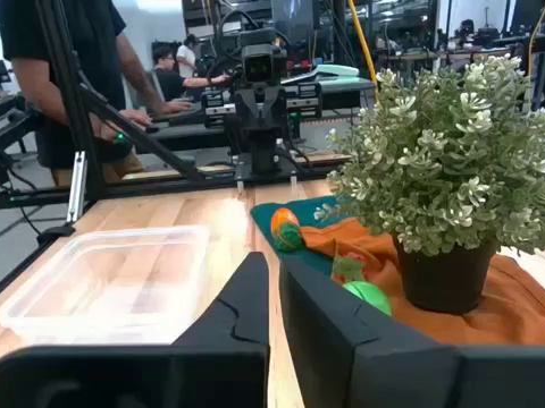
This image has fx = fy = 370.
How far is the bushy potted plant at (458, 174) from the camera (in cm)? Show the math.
Actual span: about 15.2 cm
Edges: (379, 102), (539, 249)
Span in the image = sqrt((539 - 379)^2 + (249 - 102)^2) = 217 px
Depth = focal length * actual span / span in the image = 370 * 15.2 / 217 = 25.9 cm
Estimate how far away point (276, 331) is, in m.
0.095
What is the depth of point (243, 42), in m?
0.593
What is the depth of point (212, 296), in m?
0.417
